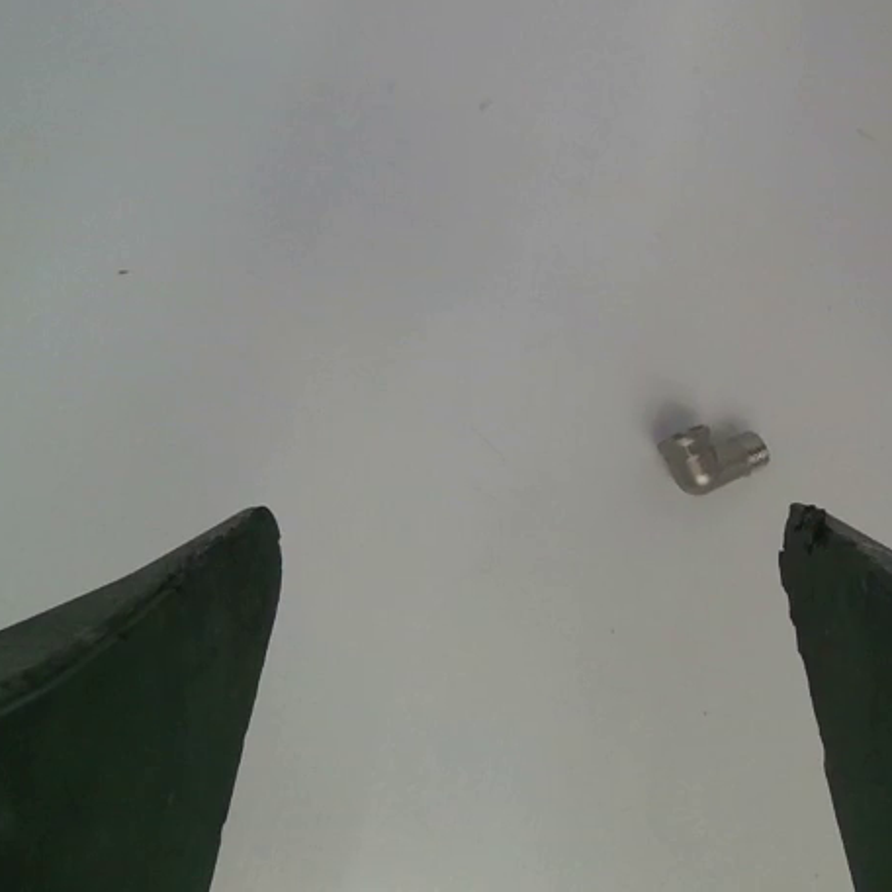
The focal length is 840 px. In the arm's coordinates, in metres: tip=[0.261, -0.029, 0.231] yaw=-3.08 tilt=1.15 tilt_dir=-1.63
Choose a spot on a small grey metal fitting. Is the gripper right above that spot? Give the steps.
Small grey metal fitting: at (711, 462)
Going straight down, the gripper lands at: (407, 594)
Gap right in the picture ~ 0.141 m
Gap up in the picture ~ 0.062 m
Picture right, in the arm's axes = (cos(yaw), sin(yaw)) = (cos(-3.08), sin(-3.08)) = (-0.998, -0.062)
Picture up, in the arm's axes = (-sin(yaw), cos(yaw)) = (0.062, -0.998)
Move = gap right * picture right + gap up * picture up = 0.141 * (-0.998, -0.062) + 0.062 * (0.062, -0.998) = (-0.137, -0.071) m
Goal = tip + move = (0.261, -0.029) + (-0.137, -0.071) = (0.124, -0.100) m
Distance to move = sqrt((-0.137)**2 + (-0.071)**2) = 0.154 m
Lined up (within 0.02 m)? 0.154 >= 0.02, so no
